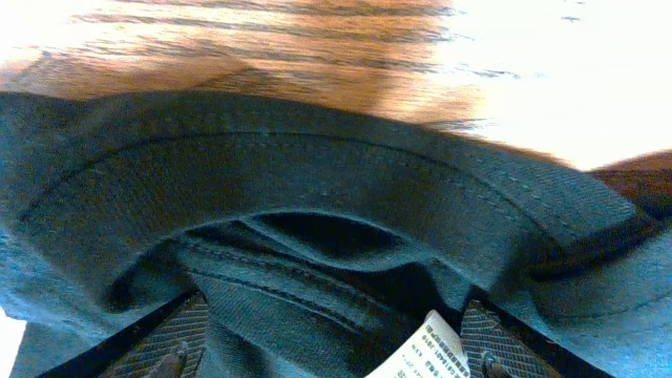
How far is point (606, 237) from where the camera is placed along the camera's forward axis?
0.276 ft

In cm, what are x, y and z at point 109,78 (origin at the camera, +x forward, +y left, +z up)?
(8.4, 5.6, 2.8)

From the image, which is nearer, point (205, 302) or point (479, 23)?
point (479, 23)

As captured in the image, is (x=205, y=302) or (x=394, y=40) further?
(x=205, y=302)

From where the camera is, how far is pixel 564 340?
0.295ft

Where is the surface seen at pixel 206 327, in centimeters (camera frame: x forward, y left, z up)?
(9.8, 3.8, -4.0)

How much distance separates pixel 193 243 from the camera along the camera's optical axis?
100 mm

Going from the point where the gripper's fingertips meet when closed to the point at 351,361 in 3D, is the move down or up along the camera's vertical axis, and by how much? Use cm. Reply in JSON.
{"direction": "down", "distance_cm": 2.0}

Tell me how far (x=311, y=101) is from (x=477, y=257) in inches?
2.29

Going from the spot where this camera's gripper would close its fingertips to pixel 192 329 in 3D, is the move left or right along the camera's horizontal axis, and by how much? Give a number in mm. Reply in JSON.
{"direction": "left", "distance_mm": 36}

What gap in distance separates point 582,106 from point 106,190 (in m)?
0.117

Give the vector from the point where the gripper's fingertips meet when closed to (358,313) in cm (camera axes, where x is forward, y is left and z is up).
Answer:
(0.8, -0.7, -0.4)

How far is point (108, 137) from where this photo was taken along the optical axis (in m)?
0.084

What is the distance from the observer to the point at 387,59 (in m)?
0.075

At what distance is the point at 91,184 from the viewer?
0.287 feet

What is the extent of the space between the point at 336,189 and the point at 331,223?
0.012 metres

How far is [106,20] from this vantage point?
0.250 feet

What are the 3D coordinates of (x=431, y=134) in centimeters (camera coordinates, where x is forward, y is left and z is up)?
(8.1, -2.2, 1.3)

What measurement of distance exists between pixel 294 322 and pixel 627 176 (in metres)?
0.099

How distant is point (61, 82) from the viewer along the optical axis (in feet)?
0.280

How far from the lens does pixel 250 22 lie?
74mm

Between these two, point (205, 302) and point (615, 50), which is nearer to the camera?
point (615, 50)

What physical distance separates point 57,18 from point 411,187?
0.299 ft

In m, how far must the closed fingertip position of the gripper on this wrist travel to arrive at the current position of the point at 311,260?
0.015

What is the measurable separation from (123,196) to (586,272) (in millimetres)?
119
